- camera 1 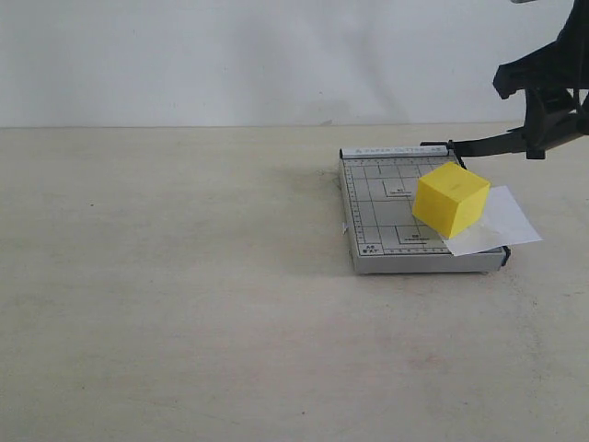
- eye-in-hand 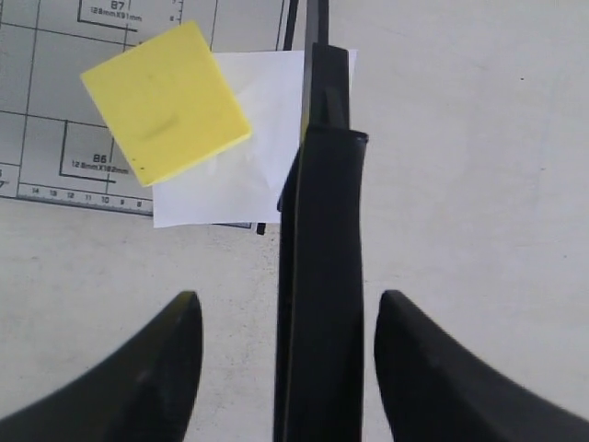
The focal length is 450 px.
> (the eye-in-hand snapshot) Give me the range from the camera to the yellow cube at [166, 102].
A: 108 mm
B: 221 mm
B
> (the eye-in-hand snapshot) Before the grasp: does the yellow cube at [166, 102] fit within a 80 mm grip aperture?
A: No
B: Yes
B
